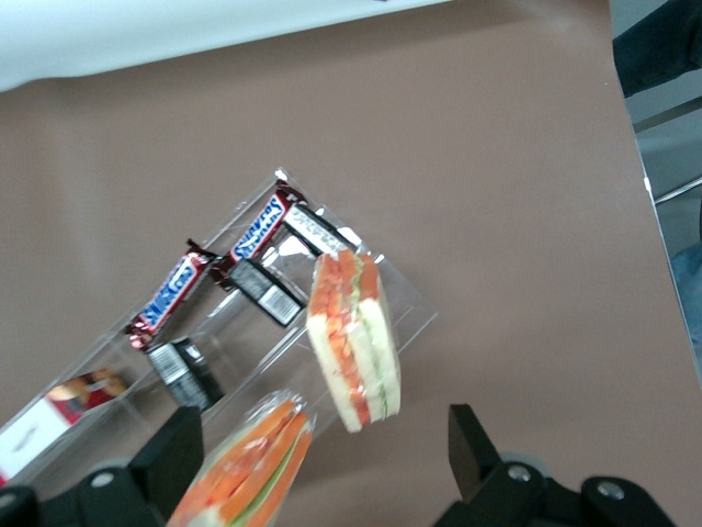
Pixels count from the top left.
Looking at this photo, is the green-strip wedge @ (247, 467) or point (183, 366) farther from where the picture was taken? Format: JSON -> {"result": "point (183, 366)"}
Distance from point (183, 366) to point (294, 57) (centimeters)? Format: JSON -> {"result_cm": 40.7}
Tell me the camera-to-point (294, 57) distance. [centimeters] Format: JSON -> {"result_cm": 54.9}
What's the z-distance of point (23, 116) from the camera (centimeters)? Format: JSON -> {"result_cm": 54.6}
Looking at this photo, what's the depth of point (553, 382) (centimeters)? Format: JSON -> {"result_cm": 50.8}
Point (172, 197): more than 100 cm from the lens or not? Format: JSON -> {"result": false}
